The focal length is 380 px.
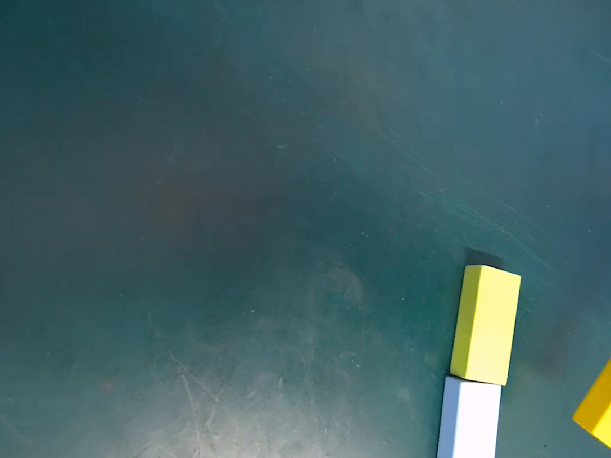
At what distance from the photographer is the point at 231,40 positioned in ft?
0.61

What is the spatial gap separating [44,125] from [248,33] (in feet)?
0.31

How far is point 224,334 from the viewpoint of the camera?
6.83 inches

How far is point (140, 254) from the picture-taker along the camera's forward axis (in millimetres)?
167

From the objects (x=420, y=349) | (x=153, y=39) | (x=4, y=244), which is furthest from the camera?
(x=420, y=349)

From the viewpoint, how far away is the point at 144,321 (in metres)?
0.17

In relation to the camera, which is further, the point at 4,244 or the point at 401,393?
the point at 401,393

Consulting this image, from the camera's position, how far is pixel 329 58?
19.8 cm

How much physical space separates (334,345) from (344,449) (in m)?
0.05

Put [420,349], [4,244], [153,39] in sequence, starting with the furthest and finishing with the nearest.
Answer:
[420,349] > [153,39] > [4,244]

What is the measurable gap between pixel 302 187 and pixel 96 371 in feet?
0.37

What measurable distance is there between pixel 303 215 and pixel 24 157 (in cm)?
11.3

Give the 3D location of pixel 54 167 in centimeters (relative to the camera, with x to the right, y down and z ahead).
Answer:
(-9.8, -2.2, 16.2)

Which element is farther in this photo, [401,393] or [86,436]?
[401,393]

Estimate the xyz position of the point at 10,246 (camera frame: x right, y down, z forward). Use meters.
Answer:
(-0.112, 0.007, 0.156)

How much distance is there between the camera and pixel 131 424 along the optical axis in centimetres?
16.1

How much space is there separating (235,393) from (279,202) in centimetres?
8.5

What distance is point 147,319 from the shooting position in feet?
0.54

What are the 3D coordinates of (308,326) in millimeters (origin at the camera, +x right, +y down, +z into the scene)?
(3, 45, 184)

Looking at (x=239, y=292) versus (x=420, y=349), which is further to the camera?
(x=420, y=349)

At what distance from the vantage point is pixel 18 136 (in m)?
0.16

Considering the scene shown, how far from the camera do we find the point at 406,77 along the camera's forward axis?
0.21 metres

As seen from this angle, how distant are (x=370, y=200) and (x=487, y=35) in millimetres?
127
